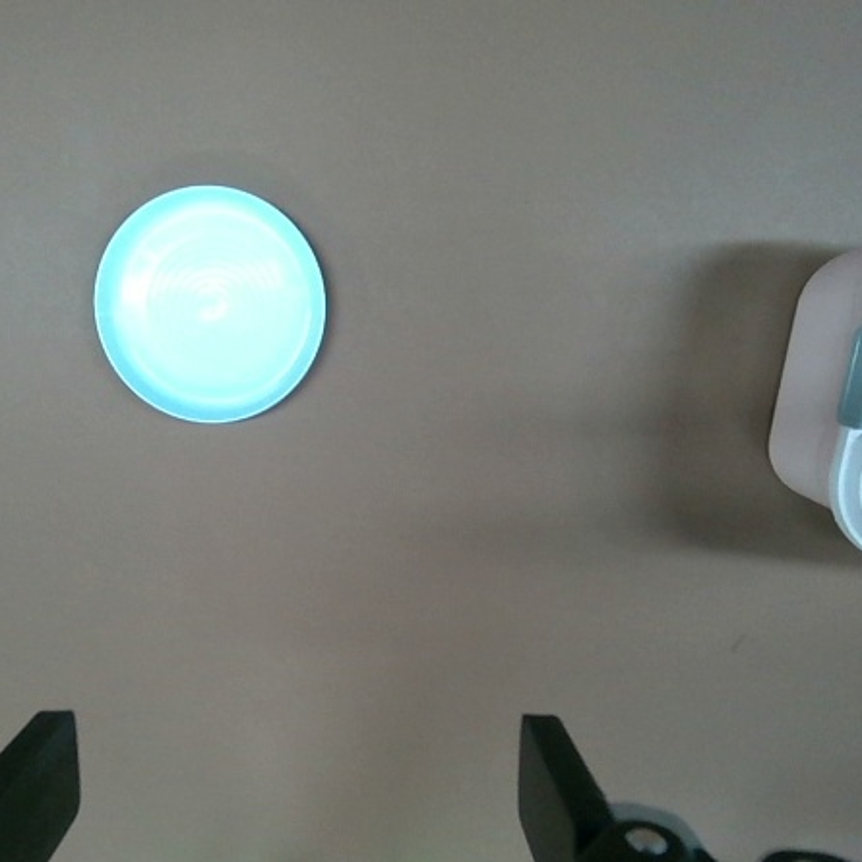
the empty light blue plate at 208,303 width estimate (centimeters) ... 19
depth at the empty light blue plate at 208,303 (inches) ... 24
